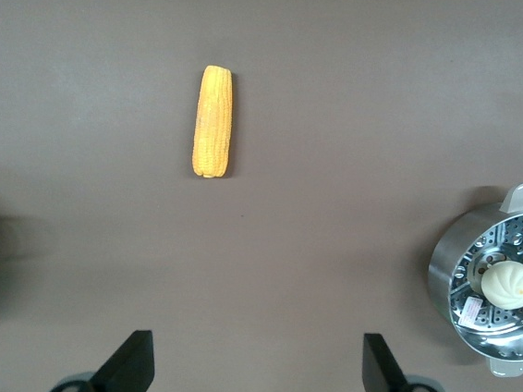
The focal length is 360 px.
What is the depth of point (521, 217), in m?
0.578
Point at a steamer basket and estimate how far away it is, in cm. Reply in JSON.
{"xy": [448, 270], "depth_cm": 52.9}
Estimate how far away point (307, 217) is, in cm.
57.4
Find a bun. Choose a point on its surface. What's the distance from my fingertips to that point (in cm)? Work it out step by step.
Where the fingertips would meet: at (261, 341), depth: about 16.4 cm
Bun: at (507, 284), depth: about 55.8 cm
Ahead = object depth - fingertip depth = 55.8 - 16.4 = 39.4 cm
Right of the fingertips: about 36.1 cm
Down from the fingertips: about 5.5 cm
Straight-line distance = sqrt(ahead^2 + right^2 + down^2) = sqrt(39.4^2 + 36.1^2 + 5.5^2) = 53.7 cm
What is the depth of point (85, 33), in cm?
50.6
